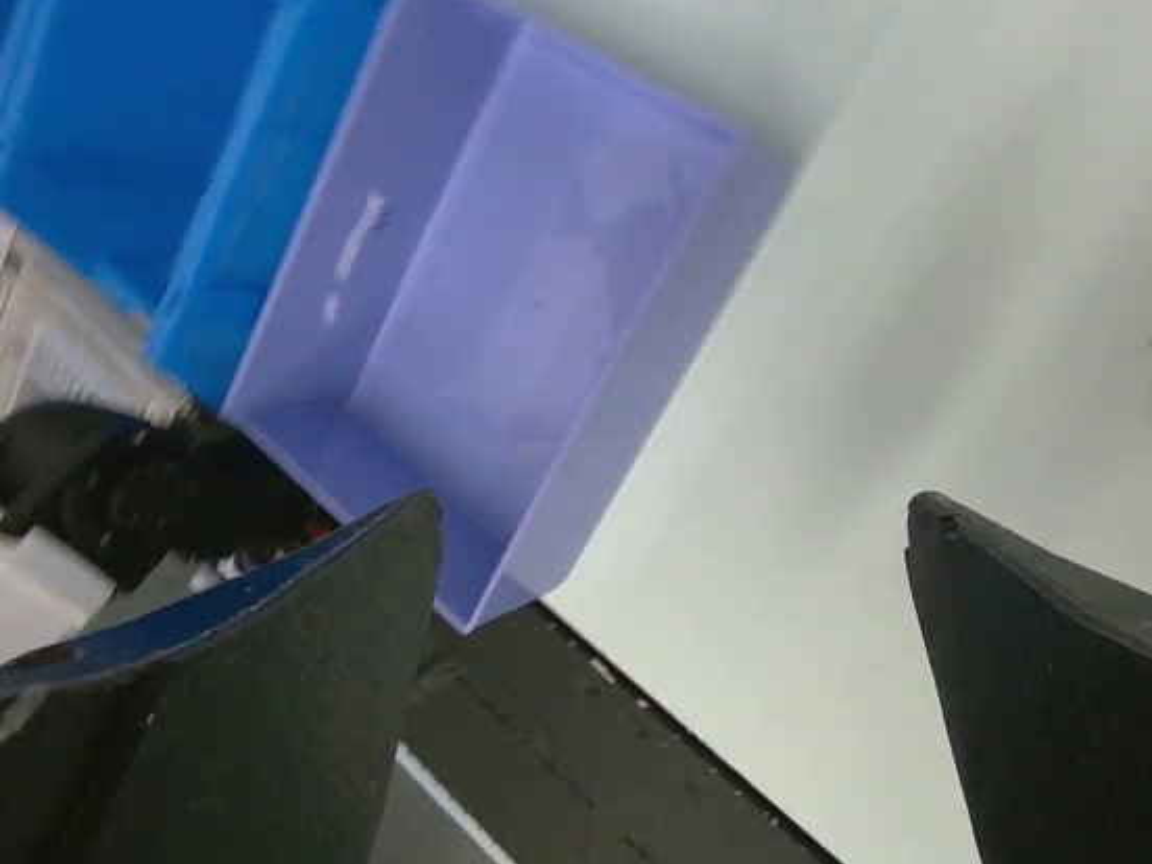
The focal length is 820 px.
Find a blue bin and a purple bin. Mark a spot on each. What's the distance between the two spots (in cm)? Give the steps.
Blue bin: at (182, 49), depth ≈ 41.2 cm
Purple bin: at (531, 230), depth ≈ 39.4 cm
Gap in the image plane ≈ 20.7 cm
Depth gap = 41.2 - 39.4 = 1.8 cm
Straight-line distance = √(gap in the image plane² + depth gap²) = √(20.7² + 1.8²) = 20.8 cm
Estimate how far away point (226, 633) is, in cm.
8.3
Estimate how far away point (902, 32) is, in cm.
32.5
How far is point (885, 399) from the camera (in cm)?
33.4
